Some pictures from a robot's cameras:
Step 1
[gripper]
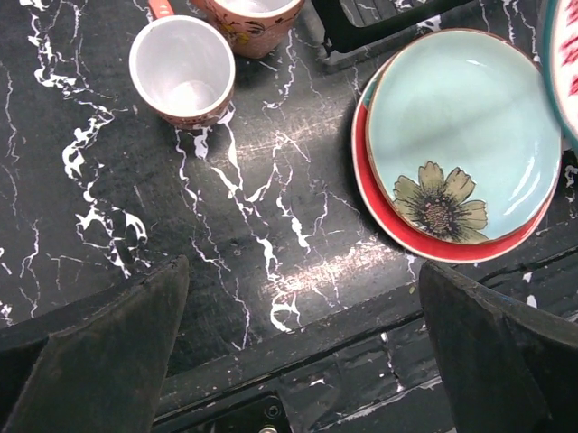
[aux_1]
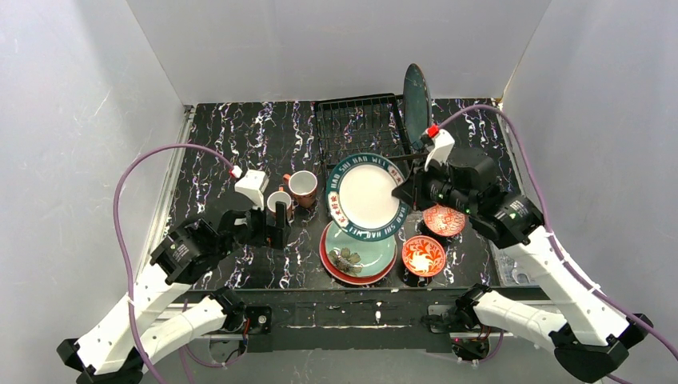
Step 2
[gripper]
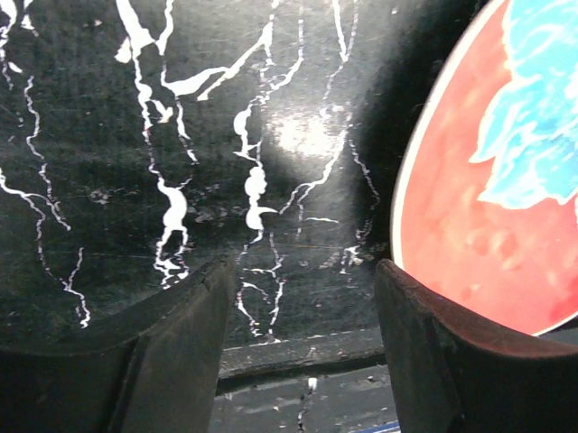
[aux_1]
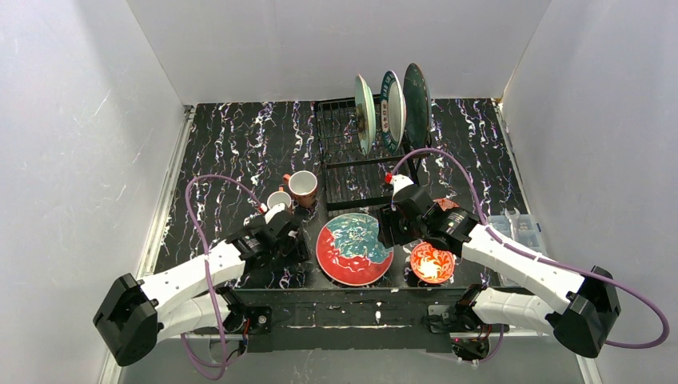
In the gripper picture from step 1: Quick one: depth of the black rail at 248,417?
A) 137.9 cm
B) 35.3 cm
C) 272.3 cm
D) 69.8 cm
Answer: B
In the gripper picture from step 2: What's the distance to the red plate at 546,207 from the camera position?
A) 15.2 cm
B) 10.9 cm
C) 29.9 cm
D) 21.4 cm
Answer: D
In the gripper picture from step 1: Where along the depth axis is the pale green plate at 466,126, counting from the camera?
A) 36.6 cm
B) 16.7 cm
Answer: A
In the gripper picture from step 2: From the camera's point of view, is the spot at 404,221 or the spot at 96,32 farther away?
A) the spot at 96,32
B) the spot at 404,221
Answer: B
